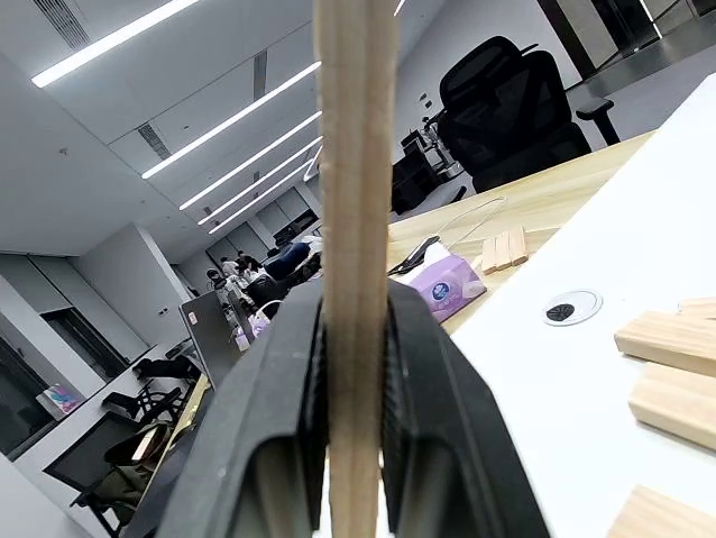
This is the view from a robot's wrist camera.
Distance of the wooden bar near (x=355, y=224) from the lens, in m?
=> About 0.060 m from the camera.
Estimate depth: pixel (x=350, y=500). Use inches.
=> Its depth is about 3.4 in.
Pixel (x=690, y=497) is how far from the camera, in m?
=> Approximately 0.178 m.
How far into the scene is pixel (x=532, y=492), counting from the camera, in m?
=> 0.043 m, roughly.
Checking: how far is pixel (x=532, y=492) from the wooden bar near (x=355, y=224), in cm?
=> Straight line: 4.6 cm.
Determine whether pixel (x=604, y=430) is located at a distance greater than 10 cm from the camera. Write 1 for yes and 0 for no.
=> 1
